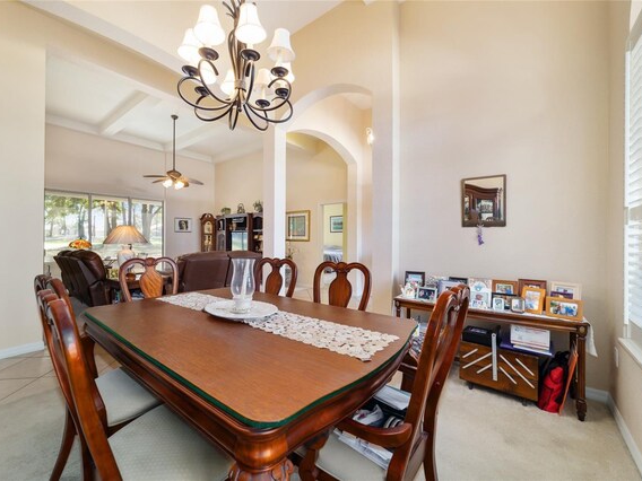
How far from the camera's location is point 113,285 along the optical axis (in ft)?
12.0

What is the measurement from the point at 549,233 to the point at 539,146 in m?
0.71

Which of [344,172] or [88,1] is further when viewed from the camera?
[344,172]

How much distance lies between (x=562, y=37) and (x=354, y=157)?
3.47 m

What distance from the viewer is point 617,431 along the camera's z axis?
184 centimetres

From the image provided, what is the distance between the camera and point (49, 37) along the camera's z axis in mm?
3025

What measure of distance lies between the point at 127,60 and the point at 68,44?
1.78 ft

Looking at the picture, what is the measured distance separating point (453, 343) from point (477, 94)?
2.44 meters

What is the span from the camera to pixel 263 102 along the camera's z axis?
7.56 feet

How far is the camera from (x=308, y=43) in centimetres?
357

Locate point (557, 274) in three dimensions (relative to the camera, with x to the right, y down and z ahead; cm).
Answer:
(187, 27, 232)

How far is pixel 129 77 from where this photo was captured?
11.3 ft

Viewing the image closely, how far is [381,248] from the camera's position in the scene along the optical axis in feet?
9.80

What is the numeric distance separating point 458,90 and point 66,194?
22.9ft

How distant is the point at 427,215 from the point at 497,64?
1404mm

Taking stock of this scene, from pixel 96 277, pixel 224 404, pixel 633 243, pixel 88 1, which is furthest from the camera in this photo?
pixel 96 277

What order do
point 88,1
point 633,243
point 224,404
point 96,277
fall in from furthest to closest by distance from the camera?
point 96,277 → point 88,1 → point 633,243 → point 224,404

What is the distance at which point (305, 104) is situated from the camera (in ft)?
12.1

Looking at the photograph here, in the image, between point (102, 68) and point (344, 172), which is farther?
point (344, 172)

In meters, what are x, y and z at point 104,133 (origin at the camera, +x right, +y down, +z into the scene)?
(-4.51, -2.22, 5.93)

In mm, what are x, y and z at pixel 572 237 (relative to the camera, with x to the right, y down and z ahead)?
(1939, -22, 2275)

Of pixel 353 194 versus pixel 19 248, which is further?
pixel 353 194

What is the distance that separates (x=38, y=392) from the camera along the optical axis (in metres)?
2.21
